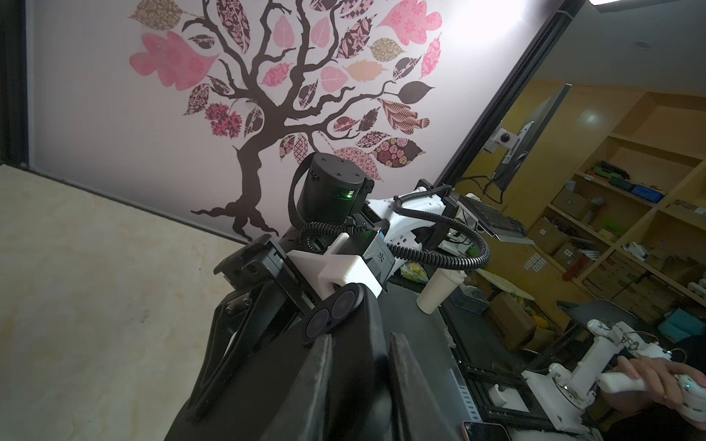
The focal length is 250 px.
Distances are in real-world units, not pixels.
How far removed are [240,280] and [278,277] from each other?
4.5 centimetres

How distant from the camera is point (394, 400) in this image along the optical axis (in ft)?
0.248

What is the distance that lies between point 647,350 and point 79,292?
1.314 meters

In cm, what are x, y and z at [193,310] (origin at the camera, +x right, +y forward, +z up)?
(-32.8, 49.6, -18.8)

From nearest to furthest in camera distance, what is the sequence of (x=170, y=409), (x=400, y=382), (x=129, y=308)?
(x=400, y=382) → (x=170, y=409) → (x=129, y=308)

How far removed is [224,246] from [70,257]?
0.270 metres

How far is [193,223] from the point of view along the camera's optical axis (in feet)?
2.402

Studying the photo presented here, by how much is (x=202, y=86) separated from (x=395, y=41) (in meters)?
0.472

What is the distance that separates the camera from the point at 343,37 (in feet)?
1.903

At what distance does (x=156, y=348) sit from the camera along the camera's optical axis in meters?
0.418

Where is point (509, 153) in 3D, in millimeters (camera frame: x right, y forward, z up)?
(415, 672, 145)

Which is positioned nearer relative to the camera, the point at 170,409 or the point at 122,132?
the point at 170,409

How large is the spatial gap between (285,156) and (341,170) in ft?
1.565

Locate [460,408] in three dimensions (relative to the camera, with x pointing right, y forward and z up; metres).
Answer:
(0.264, 0.627, -0.473)

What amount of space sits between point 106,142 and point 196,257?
1.170 ft

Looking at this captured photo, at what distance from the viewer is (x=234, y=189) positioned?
2.321 ft

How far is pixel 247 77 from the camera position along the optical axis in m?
0.590

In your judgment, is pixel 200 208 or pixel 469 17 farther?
pixel 200 208

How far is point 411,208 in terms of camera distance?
40.1cm

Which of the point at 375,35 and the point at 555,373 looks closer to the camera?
the point at 375,35

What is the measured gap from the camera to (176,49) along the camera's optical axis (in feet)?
1.804

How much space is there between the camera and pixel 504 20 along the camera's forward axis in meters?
0.603

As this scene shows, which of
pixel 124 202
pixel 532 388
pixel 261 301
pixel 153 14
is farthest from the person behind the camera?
pixel 532 388
